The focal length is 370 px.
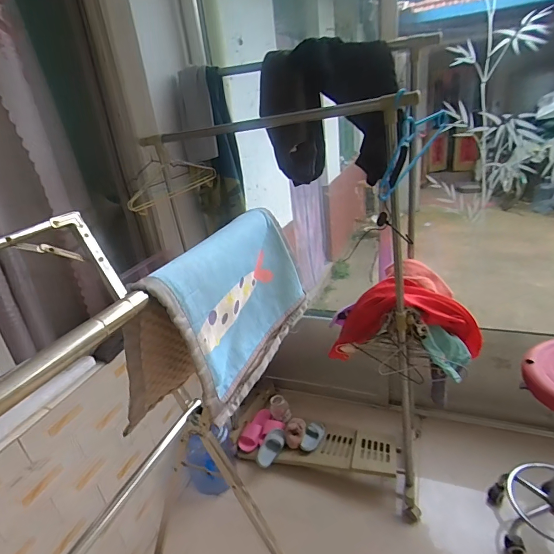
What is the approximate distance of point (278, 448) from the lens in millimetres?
1787

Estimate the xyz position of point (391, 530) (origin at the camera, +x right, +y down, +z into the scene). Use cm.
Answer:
(58.5, 129.7, 191.2)

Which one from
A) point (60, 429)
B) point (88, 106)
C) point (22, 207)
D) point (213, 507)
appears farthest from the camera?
point (213, 507)

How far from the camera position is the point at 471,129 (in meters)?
1.419

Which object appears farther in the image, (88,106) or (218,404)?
(88,106)

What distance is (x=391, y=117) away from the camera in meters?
0.964

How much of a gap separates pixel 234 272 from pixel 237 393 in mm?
198

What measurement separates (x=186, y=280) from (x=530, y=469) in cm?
169.8

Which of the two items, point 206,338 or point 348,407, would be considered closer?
point 206,338

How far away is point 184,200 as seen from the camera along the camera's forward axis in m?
1.629

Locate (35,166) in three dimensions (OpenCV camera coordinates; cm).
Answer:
(-83.4, -38.0, 128.8)

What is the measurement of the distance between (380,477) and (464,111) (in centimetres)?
152.8

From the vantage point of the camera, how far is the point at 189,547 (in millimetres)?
1555

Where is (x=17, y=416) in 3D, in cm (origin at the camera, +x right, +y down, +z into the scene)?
(-68.7, 36.9, 98.8)

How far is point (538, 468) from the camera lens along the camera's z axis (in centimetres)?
149.4

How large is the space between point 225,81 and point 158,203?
24.45 inches

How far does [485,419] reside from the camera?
199.0 cm

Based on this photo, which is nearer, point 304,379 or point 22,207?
point 22,207

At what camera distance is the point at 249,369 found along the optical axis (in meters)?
0.632

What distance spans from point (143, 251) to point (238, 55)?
0.942 meters

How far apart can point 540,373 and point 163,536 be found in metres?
1.510

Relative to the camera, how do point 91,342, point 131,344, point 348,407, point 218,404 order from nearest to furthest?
point 91,342, point 131,344, point 218,404, point 348,407

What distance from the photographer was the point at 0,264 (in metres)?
1.210
